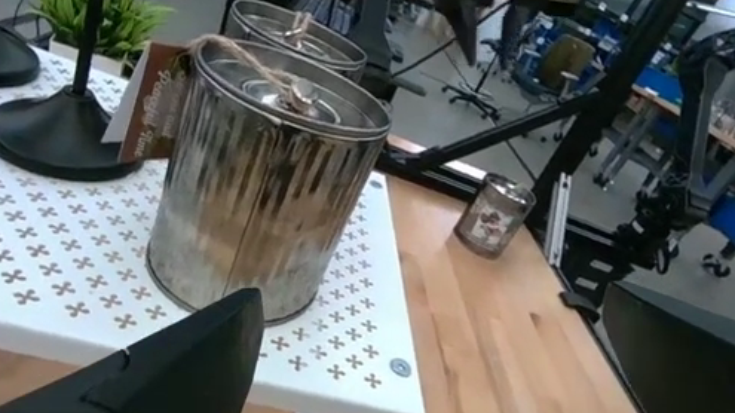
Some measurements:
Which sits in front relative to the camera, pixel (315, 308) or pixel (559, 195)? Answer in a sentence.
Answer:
Between pixel (315, 308) and pixel (559, 195), the one that comes first in depth is pixel (315, 308).
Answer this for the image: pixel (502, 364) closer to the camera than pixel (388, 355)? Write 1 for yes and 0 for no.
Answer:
0
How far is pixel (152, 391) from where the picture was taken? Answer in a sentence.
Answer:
The distance between the lens and pixel (152, 391) is 6.7cm.
